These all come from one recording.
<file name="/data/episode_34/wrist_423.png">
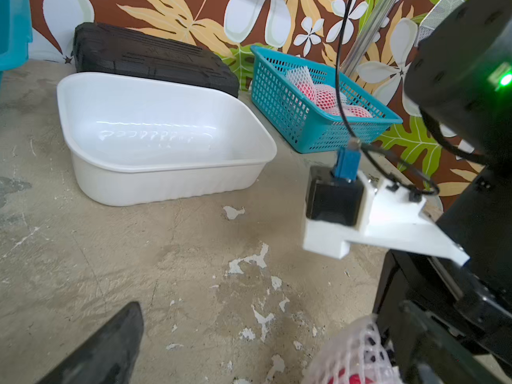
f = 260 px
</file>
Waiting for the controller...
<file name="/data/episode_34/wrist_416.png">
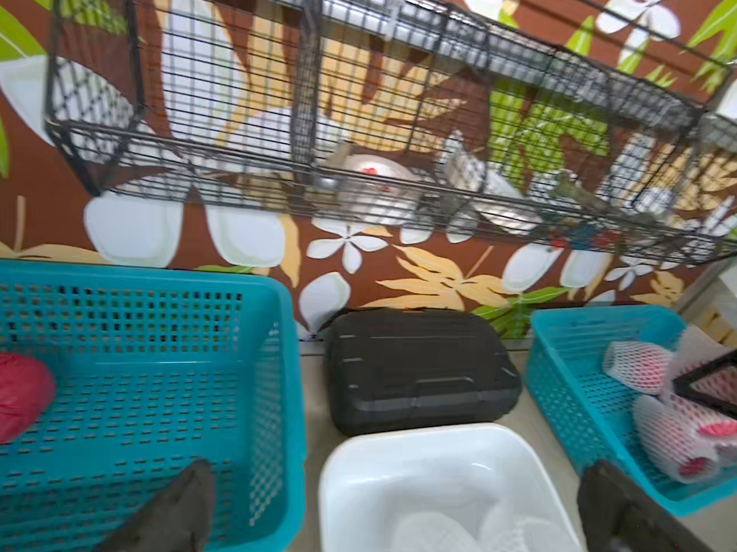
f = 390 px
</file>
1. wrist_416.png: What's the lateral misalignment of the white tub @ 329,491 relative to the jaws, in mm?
It's 64 mm left.
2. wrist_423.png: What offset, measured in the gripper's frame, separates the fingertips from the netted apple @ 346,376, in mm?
I'd say 48 mm right, 95 mm down and 30 mm forward.
